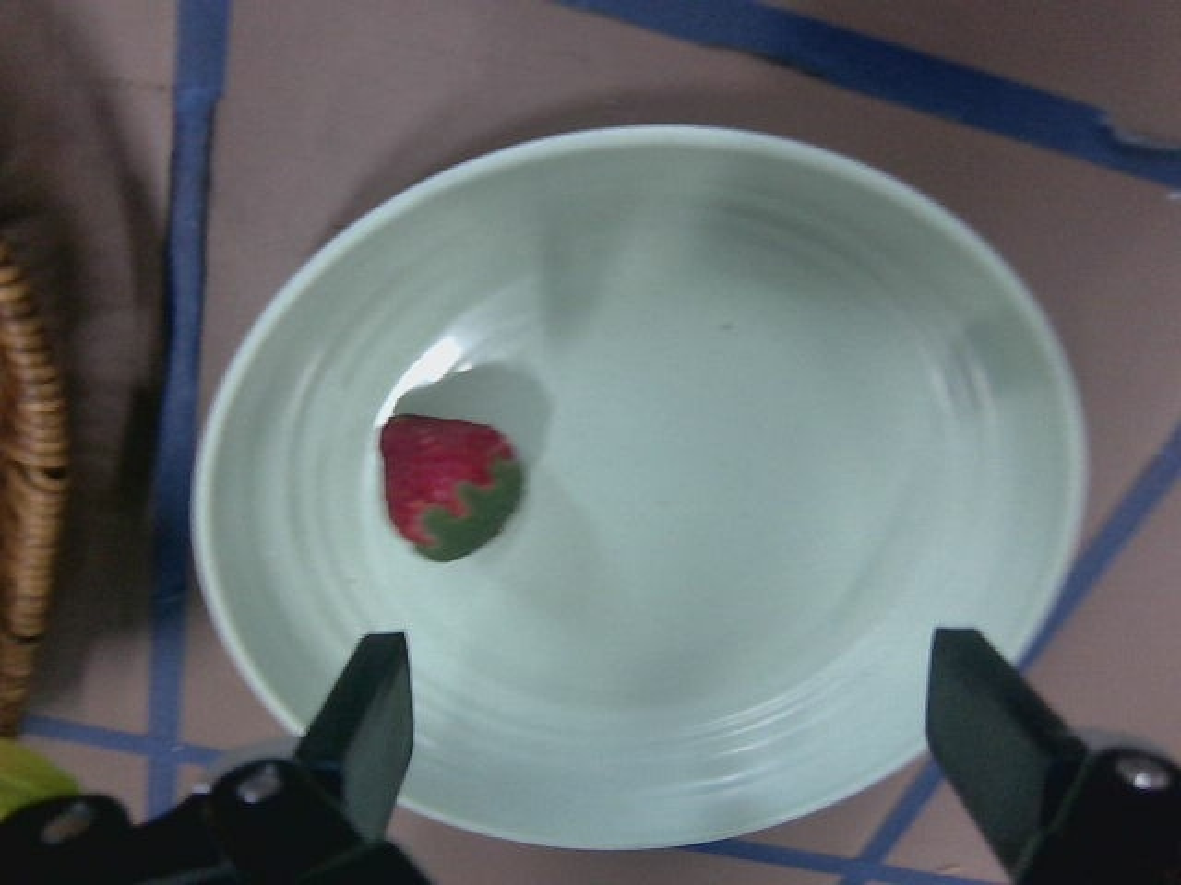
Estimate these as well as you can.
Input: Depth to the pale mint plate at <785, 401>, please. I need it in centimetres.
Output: 19.5 cm
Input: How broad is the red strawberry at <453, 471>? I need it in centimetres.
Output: 2.9 cm
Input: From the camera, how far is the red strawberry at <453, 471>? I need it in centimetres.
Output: 18.0 cm
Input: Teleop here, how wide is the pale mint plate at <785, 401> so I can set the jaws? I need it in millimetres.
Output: 187 mm
